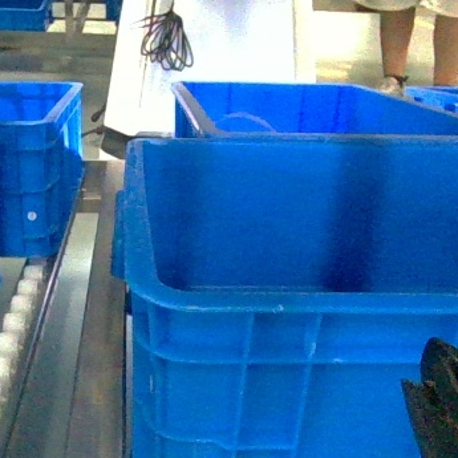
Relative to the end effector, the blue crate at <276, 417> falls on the right.
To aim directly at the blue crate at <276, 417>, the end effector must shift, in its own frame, down.
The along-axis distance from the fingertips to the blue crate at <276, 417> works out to 3.8 inches.
